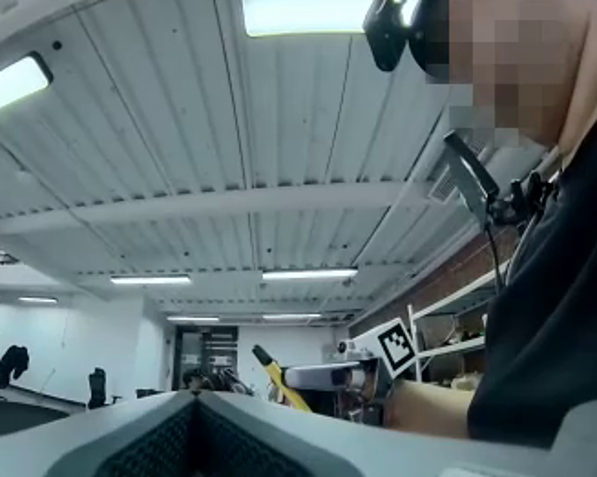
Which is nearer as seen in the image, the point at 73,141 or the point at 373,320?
the point at 73,141

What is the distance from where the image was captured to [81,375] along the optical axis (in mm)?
3444

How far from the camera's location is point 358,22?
41.62 inches

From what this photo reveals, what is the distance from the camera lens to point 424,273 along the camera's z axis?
4013 millimetres

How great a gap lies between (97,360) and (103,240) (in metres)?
2.438

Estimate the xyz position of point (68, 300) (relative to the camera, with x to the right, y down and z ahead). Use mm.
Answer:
(-4223, 1198, 3839)

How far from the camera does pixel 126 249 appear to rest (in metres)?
3.315

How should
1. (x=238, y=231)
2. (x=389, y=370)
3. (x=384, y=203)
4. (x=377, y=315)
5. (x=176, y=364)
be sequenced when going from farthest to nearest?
(x=377, y=315)
(x=176, y=364)
(x=238, y=231)
(x=384, y=203)
(x=389, y=370)

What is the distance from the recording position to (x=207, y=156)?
209.0 cm

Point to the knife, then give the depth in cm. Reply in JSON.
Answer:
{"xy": [274, 373], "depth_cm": 35.0}

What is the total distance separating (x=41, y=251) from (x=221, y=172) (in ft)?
10.984

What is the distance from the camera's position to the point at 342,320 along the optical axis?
18.681ft

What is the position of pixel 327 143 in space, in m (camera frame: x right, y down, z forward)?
(0.247, -0.729, 2.179)

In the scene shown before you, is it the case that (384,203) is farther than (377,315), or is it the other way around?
(377,315)

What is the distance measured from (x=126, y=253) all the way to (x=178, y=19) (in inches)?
128.43

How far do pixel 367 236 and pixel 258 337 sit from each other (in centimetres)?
296.1

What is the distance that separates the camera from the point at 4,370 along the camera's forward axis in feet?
7.939

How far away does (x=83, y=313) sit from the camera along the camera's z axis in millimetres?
3834
